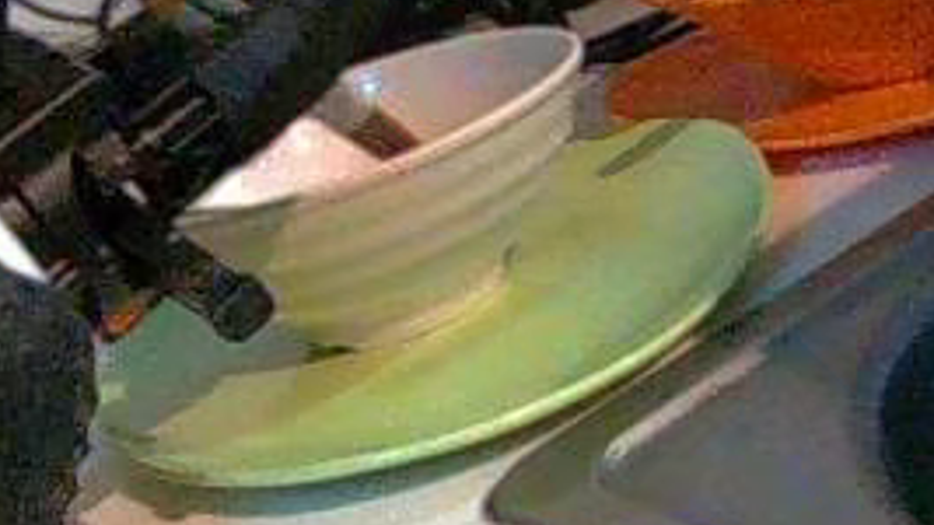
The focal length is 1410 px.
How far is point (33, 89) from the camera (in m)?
0.312
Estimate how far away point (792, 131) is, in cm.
49.2
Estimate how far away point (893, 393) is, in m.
0.336
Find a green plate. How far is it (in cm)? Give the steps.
Location: (648, 222)
Endpoints: (127, 452), (768, 198)
Apparent span = √((768 - 127)² + (452 - 198)²) = 689 px
True span ≈ 20.4 cm
Distance = focal length × true span / apparent span = 1410 × 20.4 / 689 = 41.7 cm
